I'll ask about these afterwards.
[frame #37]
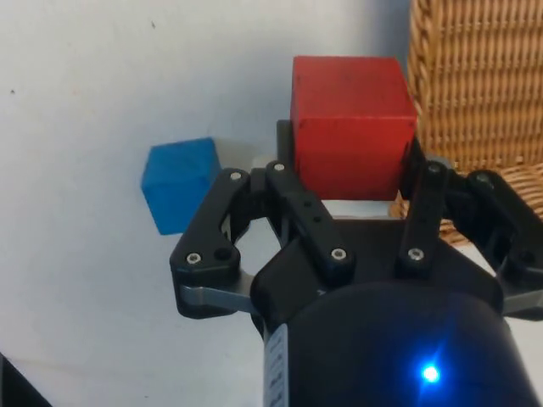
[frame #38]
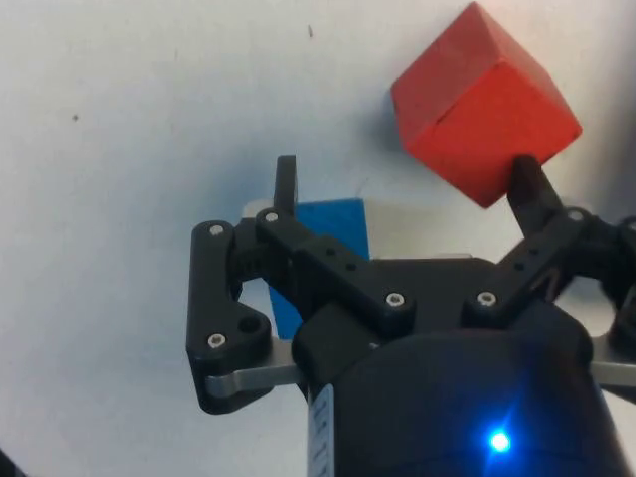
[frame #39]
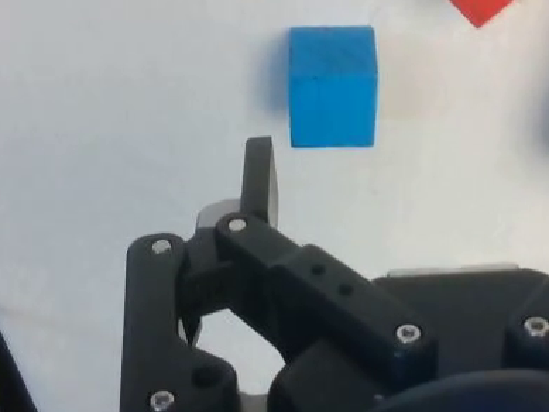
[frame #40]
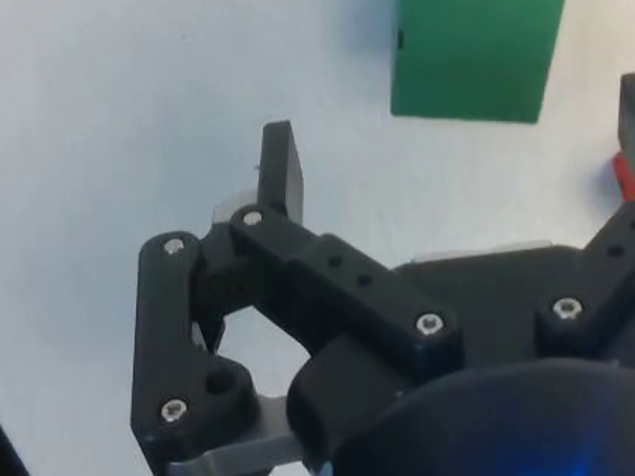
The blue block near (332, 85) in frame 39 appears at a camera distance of 47.0cm.
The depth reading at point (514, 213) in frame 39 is 59.4cm.
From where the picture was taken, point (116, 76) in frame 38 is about 27.0cm away.
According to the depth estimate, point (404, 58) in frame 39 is 51.5cm from the camera.
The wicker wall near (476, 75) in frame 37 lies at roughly 34.8cm from the camera.
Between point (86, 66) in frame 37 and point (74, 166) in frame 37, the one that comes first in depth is point (86, 66) in frame 37.
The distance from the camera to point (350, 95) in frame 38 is 27.7cm.
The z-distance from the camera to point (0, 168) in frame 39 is 58.3cm.
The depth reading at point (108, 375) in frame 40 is 48.0cm.
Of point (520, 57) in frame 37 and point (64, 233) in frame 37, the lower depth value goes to point (520, 57) in frame 37.
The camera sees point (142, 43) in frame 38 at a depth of 26.0cm.
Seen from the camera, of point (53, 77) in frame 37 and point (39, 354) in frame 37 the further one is point (39, 354) in frame 37.
